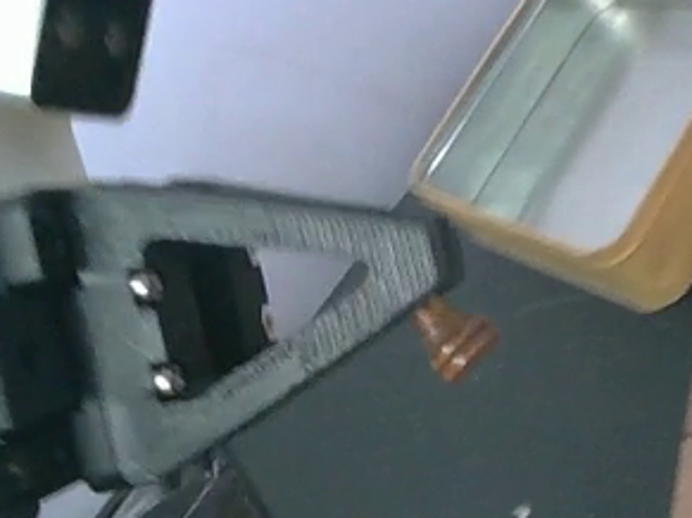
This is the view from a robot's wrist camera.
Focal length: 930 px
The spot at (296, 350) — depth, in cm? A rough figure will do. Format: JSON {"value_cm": 21}
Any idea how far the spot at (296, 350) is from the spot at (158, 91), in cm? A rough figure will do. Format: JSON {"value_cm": 46}
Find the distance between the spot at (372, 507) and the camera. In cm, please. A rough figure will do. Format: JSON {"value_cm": 52}
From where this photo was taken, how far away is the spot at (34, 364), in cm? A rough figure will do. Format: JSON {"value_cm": 21}
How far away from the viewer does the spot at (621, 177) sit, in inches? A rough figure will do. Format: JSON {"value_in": 20}
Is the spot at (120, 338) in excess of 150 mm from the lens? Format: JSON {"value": true}
